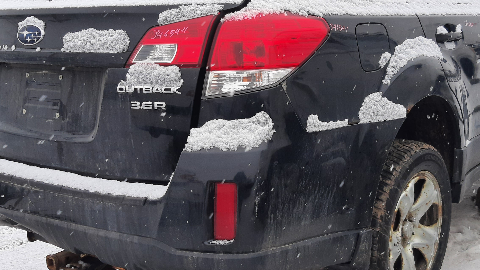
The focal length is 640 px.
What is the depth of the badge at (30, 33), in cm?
198.9
